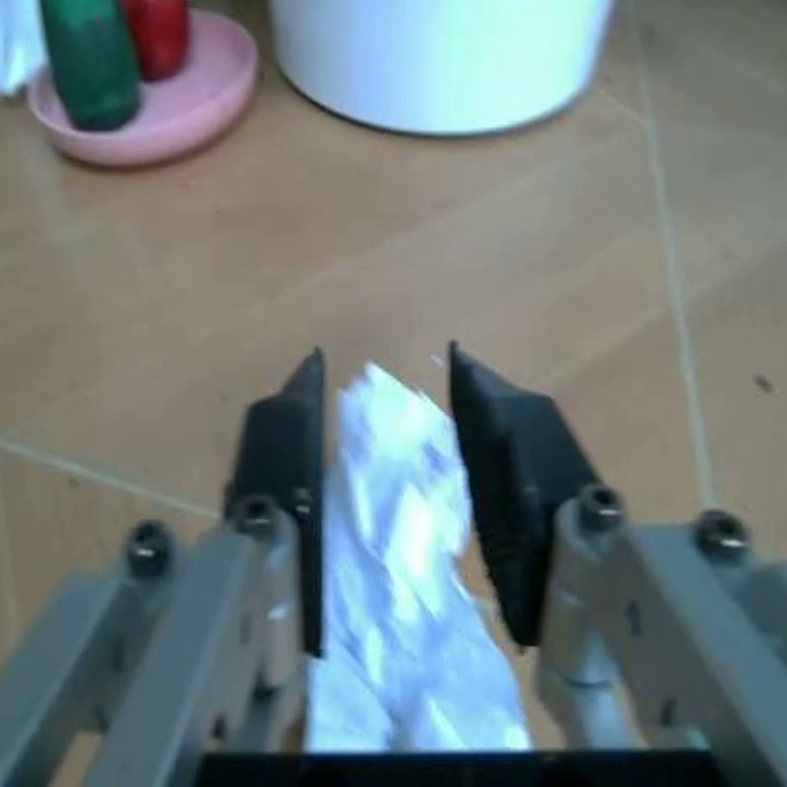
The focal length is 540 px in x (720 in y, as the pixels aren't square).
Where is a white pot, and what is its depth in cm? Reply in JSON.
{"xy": [406, 57], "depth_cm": 46.0}
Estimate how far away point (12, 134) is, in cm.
53.0
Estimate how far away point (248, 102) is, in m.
0.546
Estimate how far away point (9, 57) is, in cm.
54.3
